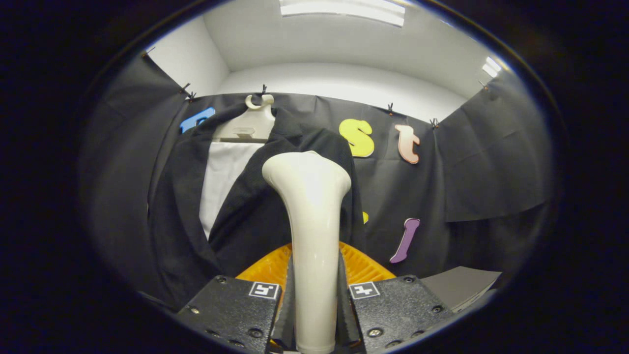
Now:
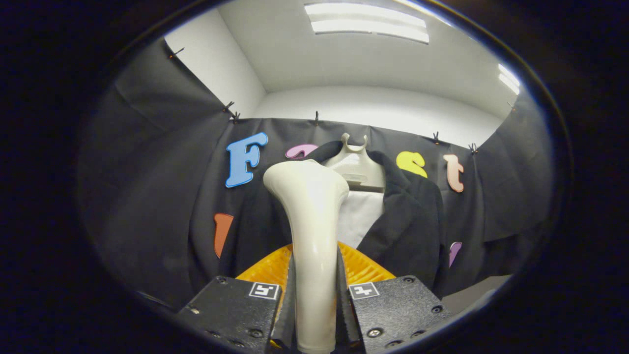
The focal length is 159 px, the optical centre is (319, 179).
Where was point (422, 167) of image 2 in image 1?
[369, 135]
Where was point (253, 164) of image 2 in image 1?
hidden
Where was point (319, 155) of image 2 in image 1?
[222, 115]
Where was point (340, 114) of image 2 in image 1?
[292, 87]
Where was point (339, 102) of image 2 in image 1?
[295, 76]
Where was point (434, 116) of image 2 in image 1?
[395, 90]
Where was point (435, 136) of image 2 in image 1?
[389, 108]
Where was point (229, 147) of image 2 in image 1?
[182, 124]
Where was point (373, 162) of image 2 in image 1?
[272, 117]
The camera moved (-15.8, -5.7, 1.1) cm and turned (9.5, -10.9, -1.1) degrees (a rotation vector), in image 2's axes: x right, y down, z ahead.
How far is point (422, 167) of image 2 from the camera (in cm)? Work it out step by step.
Same point in image 1: (369, 135)
Lens distortion: too large to triangulate
Depth ~ 74.7 cm
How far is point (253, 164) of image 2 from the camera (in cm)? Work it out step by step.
Same point in image 1: hidden, so can't triangulate
Depth ~ 75.9 cm
